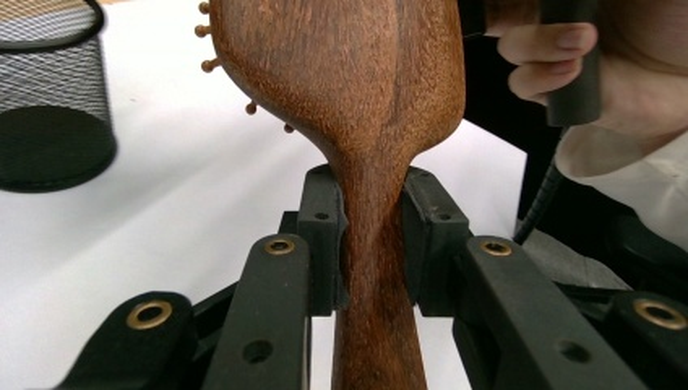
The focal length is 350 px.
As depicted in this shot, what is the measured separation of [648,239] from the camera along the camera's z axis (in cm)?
36.3

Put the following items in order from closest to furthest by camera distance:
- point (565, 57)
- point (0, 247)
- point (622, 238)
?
point (565, 57) < point (0, 247) < point (622, 238)

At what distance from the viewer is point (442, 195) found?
0.090 metres

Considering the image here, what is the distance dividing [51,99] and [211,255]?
121mm

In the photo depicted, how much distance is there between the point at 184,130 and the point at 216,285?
0.483ft

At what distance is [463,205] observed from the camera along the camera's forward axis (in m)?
0.348

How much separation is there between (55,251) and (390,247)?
203mm

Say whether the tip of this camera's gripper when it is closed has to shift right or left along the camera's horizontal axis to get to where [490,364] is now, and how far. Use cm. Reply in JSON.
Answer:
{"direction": "right", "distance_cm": 1.8}

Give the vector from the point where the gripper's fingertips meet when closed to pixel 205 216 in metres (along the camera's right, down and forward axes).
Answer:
(-0.106, 0.013, 0.132)

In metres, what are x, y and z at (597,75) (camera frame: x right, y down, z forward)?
(0.128, -0.061, 0.177)

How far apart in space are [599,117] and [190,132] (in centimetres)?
28.8

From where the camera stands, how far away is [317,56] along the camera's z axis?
9.2 centimetres

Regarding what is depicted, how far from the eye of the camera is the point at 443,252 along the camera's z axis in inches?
3.09

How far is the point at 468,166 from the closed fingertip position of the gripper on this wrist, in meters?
0.323

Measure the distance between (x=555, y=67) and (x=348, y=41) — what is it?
13.4cm

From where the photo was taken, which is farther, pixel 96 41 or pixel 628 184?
pixel 628 184

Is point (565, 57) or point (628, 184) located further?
point (628, 184)

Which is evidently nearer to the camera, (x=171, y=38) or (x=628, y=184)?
(x=628, y=184)

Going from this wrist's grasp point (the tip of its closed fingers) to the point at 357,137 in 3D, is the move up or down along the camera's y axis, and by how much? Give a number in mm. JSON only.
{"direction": "up", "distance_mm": 17}

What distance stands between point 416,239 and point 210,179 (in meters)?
0.220

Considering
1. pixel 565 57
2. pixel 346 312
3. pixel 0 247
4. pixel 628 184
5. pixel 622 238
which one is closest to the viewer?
pixel 346 312

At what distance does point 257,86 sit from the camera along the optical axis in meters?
0.094

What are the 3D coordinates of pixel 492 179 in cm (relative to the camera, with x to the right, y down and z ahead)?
(16.9, -1.8, 40.1)

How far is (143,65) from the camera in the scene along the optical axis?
0.336 m

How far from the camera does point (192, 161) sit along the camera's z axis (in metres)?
0.274

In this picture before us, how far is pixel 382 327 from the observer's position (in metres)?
0.083

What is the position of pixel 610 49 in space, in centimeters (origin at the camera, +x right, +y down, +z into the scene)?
(13.5, -7.4, 17.7)
